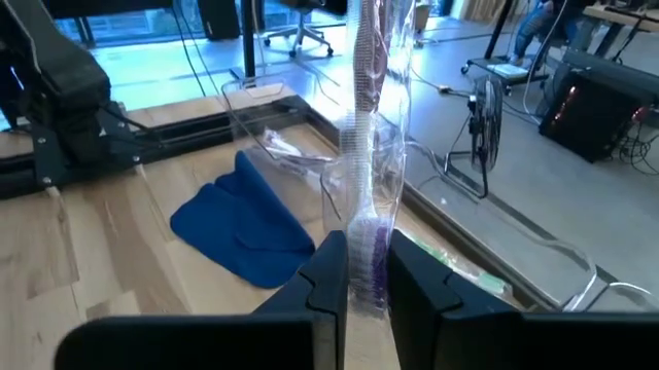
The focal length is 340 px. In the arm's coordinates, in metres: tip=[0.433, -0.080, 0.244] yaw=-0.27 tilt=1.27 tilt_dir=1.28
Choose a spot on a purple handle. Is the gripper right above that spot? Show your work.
Purple handle: pixel (369, 262)
Spot straight below the gripper: (368, 241)
Error right in the image ≈ -0.001 m
Error up in the image ≈ -0.013 m
Image right, in the arm's axes = (cos(yaw), sin(yaw)) = (cos(-0.27), sin(-0.27)) = (0.964, -0.267)
Image up, in the arm's axes = (-sin(yaw), cos(yaw)) = (0.267, 0.964)
Move = error right × image right + error up × image up = -0.001 × (0.964, -0.267) + (-0.013) × (0.267, 0.964) = (-0.004, -0.012) m
Goal = tip + move = (0.433, -0.080) + (-0.004, -0.012) = (0.429, -0.092) m
Distance to move = √((-0.004)² + (-0.012)²) = 0.013 m
Lined up (within 0.02 m)? 0.013 < 0.02, so yes
